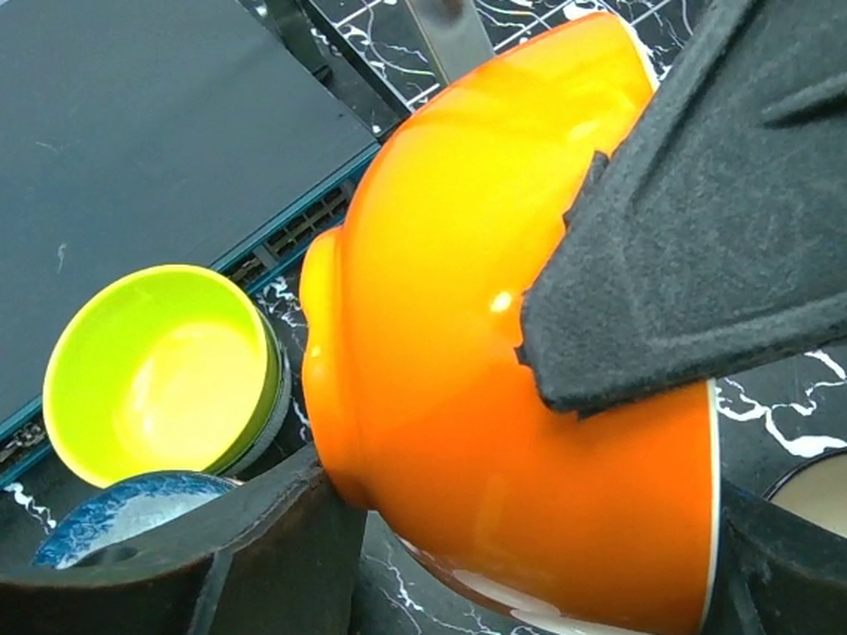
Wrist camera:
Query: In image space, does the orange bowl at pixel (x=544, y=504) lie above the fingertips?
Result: No.
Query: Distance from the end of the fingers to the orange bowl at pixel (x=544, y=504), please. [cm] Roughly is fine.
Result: Roughly 7 cm.
